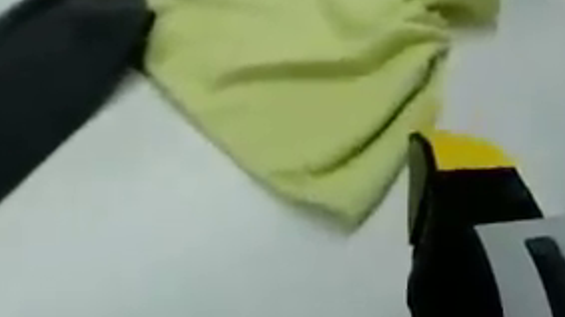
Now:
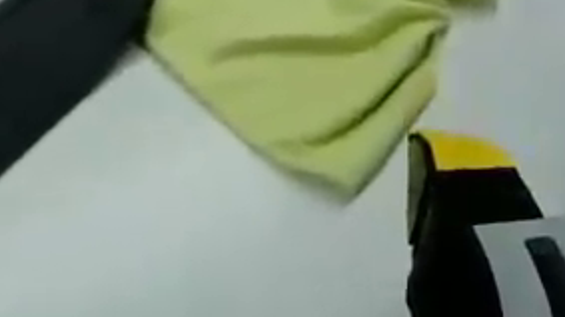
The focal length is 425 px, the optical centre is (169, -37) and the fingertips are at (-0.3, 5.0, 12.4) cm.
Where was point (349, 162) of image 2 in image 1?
[351, 192]
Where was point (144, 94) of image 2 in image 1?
[143, 121]
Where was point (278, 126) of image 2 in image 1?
[280, 155]
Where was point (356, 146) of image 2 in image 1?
[358, 175]
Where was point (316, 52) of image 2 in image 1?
[317, 78]
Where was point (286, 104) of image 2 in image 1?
[287, 132]
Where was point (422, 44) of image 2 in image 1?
[423, 68]
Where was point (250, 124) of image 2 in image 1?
[251, 153]
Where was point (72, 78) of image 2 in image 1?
[70, 105]
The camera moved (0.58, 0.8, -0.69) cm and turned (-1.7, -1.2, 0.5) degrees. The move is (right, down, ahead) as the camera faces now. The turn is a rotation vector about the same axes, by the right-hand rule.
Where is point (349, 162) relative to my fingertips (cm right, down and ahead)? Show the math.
Same point in image 1: (351, 192)
Lens distortion: too large to triangulate
Estimated depth ~ 21.2 cm
Right of the camera ~ 10.5 cm
Down from the camera ~ 11.6 cm
From the fingertips = (right, down, depth) - fingertips = (10.5, 11.6, 21.2) - (-0.3, 5.0, 12.4) = (10.8, 6.6, 8.8) cm
Between the fingers? no
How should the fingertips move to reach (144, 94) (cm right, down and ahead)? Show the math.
Same point in image 1: (143, 121)
Lens distortion: too large to triangulate
Estimated depth ~ 26.8 cm
Right of the camera ~ -1.6 cm
Down from the camera ~ 8.6 cm
From the fingertips = (right, down, depth) - fingertips = (-1.6, 8.6, 26.8) - (-0.3, 5.0, 12.4) = (-1.3, 3.6, 14.4) cm
Between the fingers? no
